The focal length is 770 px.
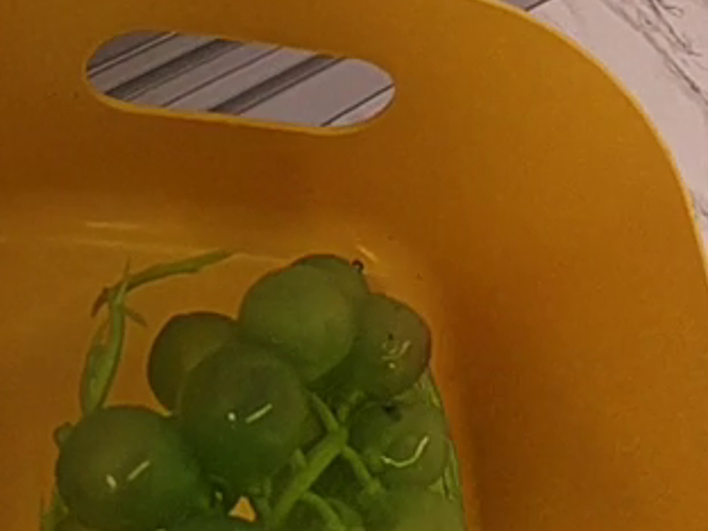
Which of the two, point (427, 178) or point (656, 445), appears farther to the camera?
point (427, 178)

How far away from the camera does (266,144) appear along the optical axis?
8.60 inches

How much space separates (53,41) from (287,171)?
8.9cm

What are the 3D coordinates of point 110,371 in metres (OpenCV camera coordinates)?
(-0.073, 0.032, 0.221)

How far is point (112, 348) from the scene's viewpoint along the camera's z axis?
0.736 ft

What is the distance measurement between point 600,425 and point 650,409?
1.9cm

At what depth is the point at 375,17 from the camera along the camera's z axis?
0.589 feet

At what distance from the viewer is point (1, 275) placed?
0.217 meters

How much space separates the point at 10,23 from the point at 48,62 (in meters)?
0.018

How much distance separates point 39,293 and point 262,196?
0.077 m

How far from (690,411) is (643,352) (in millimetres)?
22

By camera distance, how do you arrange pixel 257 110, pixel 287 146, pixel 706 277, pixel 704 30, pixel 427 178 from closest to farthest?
pixel 706 277, pixel 287 146, pixel 427 178, pixel 257 110, pixel 704 30

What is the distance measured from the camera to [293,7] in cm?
17.3

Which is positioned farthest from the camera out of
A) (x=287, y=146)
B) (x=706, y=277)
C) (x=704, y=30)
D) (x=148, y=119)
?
(x=704, y=30)

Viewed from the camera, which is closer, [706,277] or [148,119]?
[706,277]

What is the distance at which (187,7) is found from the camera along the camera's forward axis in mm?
166

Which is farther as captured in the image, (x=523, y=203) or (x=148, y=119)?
(x=523, y=203)

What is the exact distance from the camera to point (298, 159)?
0.229 m

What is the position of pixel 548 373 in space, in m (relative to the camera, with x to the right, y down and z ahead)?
(0.059, 0.033, 0.226)

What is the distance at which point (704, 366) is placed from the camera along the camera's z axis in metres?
0.176

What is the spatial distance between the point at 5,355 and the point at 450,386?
0.148 metres

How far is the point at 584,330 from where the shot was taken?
0.701 feet

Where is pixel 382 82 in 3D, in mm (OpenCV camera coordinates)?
(12, -76, 313)
